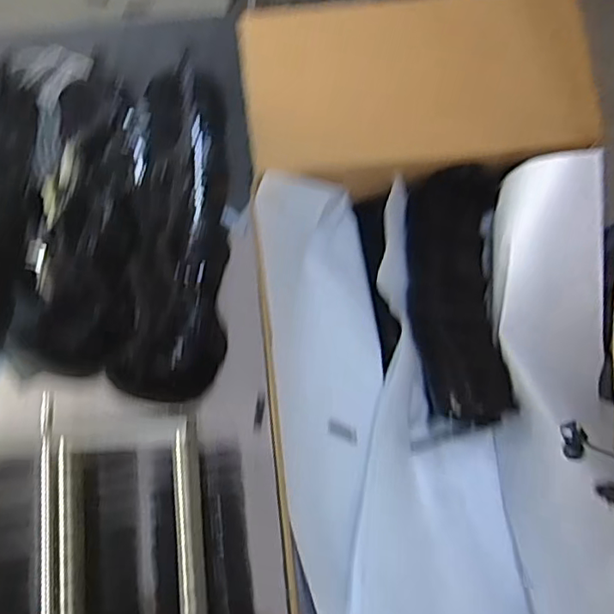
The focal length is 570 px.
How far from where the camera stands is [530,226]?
0.448 meters

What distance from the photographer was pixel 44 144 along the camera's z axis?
46.1cm

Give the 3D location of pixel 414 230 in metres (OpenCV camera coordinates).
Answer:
(0.098, -0.071, 0.521)

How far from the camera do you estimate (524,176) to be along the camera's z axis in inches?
17.86

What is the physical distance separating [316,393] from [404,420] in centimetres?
8.1

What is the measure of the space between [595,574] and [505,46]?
1.356 feet

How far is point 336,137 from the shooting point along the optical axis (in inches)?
18.25

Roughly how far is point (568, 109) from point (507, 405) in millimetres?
252

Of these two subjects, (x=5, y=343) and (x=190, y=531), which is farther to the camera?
(x=5, y=343)

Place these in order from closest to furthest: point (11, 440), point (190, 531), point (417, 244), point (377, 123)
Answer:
point (190, 531) → point (11, 440) → point (377, 123) → point (417, 244)

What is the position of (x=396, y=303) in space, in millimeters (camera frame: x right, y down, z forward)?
(77, -4, 501)

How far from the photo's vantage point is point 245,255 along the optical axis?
455mm

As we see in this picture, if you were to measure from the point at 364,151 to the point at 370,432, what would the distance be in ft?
0.783

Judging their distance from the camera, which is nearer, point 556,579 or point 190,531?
point 190,531

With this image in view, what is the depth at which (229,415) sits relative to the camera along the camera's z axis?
17.06 inches

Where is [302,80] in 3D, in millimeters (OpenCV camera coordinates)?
(-3, -187, 452)

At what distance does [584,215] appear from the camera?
1.437 ft

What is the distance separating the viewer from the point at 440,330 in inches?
19.09

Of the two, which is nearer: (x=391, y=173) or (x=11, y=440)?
(x=11, y=440)

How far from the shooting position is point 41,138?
0.461 meters

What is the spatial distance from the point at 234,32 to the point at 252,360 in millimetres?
286

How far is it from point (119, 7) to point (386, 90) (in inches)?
9.87

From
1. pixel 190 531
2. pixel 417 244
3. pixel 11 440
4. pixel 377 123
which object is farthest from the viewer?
pixel 417 244
